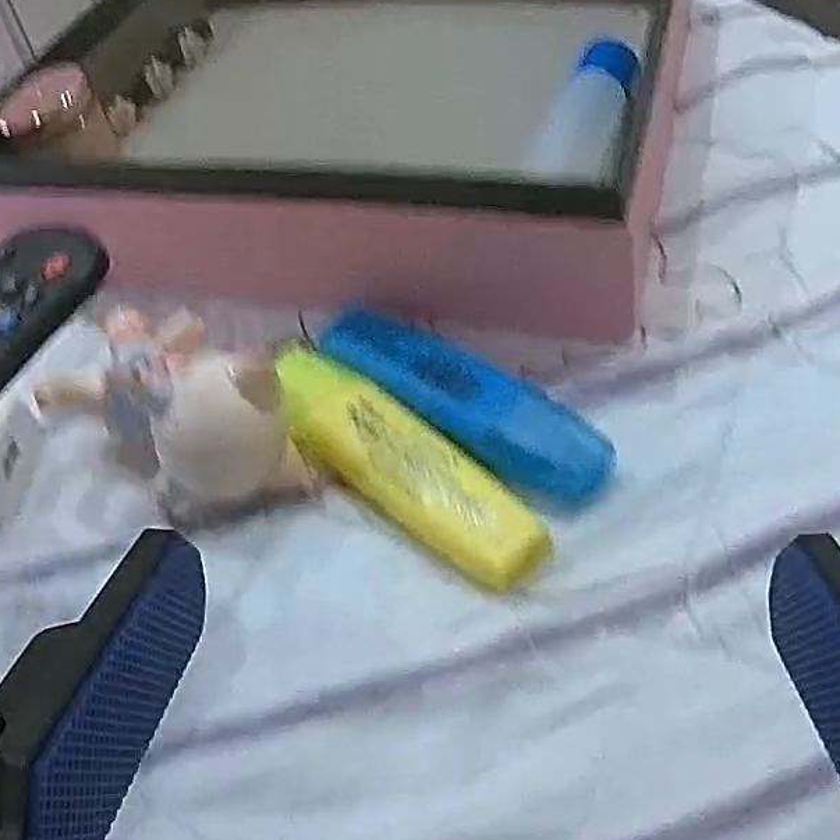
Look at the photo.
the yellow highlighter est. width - 2.6 cm
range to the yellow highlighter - 22.0 cm
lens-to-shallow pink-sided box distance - 37.8 cm
